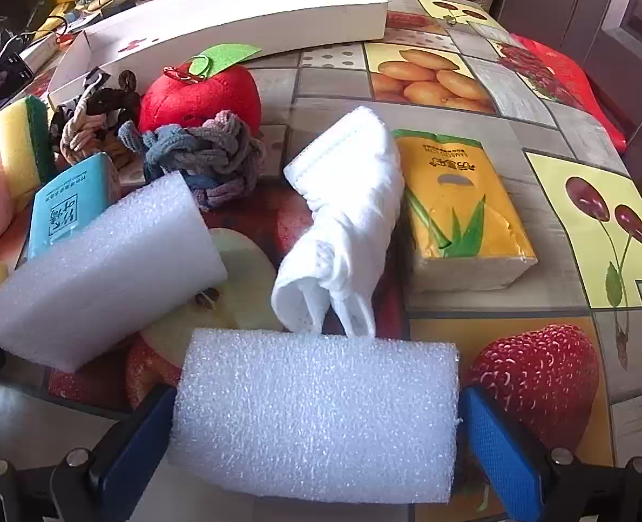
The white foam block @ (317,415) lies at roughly 9.0 cm from the camera.
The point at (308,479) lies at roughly 8.0 cm from the camera.
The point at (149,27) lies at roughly 33.2 cm from the camera.
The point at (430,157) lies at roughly 13.4 cm from the camera.
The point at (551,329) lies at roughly 12.4 cm from the camera.
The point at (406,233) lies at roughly 12.6 cm from the camera.
